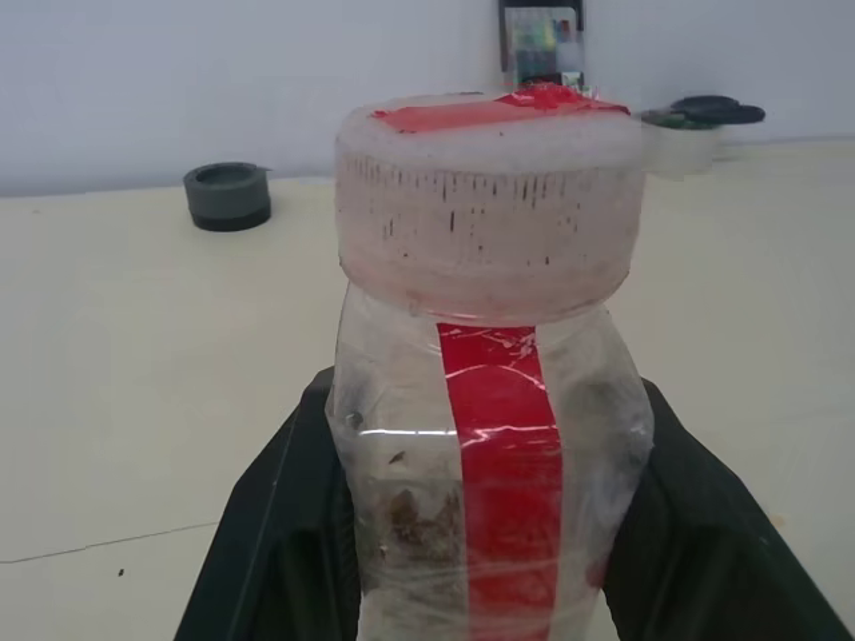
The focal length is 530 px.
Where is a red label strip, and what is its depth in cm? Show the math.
Location: (509, 437)
Opposite edges: (464, 485), (561, 475)
Apparent size = √((561 − 464)² + (485 − 475)²) = 98 px
Real size ≈ 1.1 cm
Distance = focal length × real size ÷ apparent size = 530 × 1.1 ÷ 98 = 5.9 cm
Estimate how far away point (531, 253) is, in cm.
5.8
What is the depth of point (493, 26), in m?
0.480
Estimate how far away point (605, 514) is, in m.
0.064
